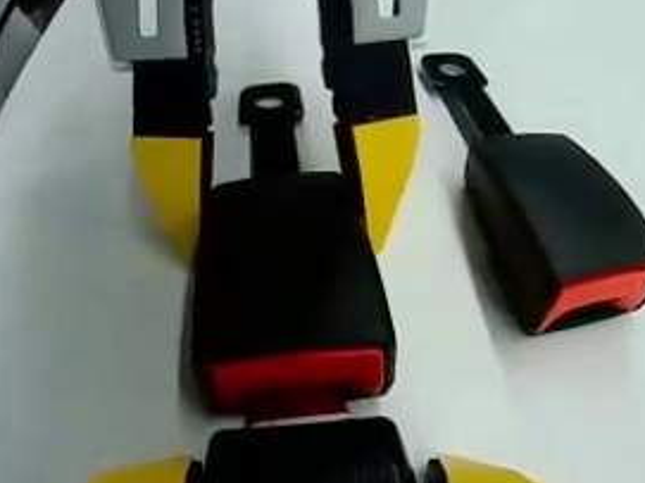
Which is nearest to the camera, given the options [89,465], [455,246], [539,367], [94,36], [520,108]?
[89,465]

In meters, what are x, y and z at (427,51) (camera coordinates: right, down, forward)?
(0.059, -0.105, 0.259)

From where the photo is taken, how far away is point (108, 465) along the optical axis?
12.4 centimetres

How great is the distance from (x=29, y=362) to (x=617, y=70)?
0.337 m

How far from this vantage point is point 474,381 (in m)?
0.141

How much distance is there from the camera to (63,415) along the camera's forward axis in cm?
13.2

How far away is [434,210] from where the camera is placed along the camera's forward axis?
0.606ft

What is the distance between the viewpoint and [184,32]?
0.132 meters

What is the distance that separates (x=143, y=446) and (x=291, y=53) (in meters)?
0.208

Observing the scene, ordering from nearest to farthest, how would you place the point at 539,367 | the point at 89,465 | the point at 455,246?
the point at 89,465, the point at 539,367, the point at 455,246

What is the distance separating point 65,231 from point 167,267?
0.164 feet

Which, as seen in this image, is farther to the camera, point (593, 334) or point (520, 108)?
point (520, 108)

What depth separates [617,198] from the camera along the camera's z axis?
0.486ft

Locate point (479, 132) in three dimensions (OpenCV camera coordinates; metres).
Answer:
(0.067, -0.046, 0.202)

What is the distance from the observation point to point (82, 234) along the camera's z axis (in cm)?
17.7

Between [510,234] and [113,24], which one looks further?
[510,234]

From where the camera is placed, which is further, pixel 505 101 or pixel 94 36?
pixel 94 36

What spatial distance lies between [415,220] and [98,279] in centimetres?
11.6

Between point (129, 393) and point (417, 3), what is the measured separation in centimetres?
14.7

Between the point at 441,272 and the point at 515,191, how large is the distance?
3.7 cm

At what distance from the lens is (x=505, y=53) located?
26.3 centimetres

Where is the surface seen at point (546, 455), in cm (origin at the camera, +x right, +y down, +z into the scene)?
(6.5, 6.1, 12.5)

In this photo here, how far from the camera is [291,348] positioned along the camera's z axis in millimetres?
118
